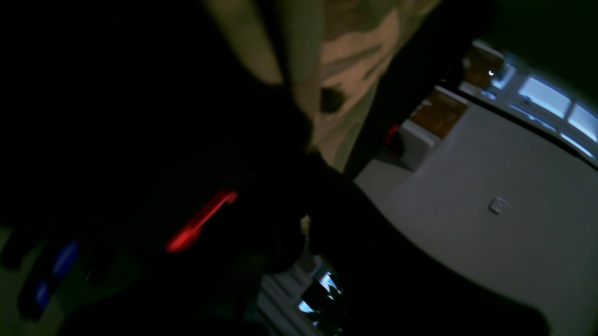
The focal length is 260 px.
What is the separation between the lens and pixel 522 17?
1.969ft

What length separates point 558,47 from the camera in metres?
0.601

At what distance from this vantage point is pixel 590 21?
52.8 cm

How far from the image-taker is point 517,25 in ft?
2.022

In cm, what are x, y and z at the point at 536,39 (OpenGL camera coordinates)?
(57.9, 31.4, -61.5)

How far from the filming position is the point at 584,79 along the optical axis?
2.035 feet

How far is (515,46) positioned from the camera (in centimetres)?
65.7

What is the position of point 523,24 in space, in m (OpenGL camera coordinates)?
(0.539, 0.348, -0.608)

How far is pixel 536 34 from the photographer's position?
608 millimetres

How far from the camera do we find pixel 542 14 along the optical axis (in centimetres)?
57.1

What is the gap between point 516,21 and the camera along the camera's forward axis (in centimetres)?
61.2

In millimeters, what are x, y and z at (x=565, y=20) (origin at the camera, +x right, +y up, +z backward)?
(590, 328, -553)
